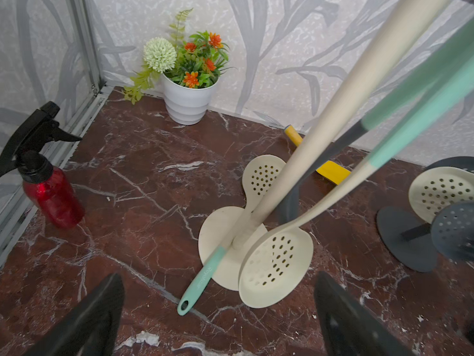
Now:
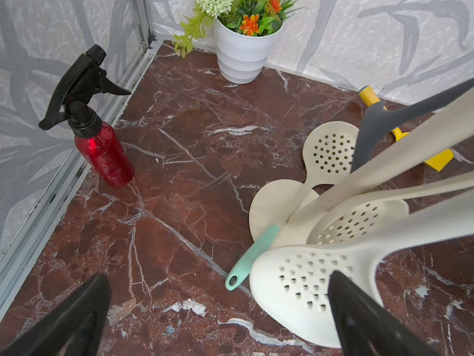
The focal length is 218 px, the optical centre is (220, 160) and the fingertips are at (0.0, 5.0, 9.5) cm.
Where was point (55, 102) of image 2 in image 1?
[7, 152]
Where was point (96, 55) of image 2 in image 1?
[51, 110]
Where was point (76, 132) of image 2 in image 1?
[26, 178]
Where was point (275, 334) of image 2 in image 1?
[225, 349]
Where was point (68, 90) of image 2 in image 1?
[21, 141]
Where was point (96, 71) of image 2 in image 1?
[50, 123]
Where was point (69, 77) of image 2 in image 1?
[23, 130]
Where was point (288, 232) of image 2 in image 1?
[233, 253]
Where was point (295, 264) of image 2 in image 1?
[239, 283]
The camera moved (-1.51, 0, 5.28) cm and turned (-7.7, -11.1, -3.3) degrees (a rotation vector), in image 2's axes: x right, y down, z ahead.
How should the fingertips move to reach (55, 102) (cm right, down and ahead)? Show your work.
Match in image 1: (7, 152)
Lens distortion: small
With the camera's turn undone = (7, 152) rotated by (7.7, 11.1, 3.3) degrees = (76, 116)
Parallax in x = 76 − 55 = 21 px
Pixels from centre = 76 − 220 = -144 px
Depth = (focal length × move right − pixels from centre × move ahead) / parallax = (218 × (-1.51) − (-144) × 5.28) / 21 = (-329.18 − (-760.32)) / 21 = 431.14 / 21 = 20.5 cm
Right of the camera ≈ -15.5 cm
Down from the camera ≈ -5.2 cm
From the fingertips = (right, down, depth) − fingertips = (-15.5, -5.2, 20.5) − (0.0, 5.0, 9.5) = (-15.5, -10.2, 11.0) cm
Would the fingertips close on that exact spot? no
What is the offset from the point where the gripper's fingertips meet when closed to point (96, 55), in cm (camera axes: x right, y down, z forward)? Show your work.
Match in image 1: (51, 110)
Lens distortion: small, but non-square pixels can throw off triangulation
Depth by eye ≈ 21.7 cm
Right of the camera ≈ -12.3 cm
Down from the camera ≈ -9.9 cm
From the fingertips = (right, down, depth) − fingertips = (-12.3, -9.9, 21.7) − (0.0, 5.0, 9.5) = (-12.3, -14.9, 12.2) cm
Would the fingertips close on that exact spot? no
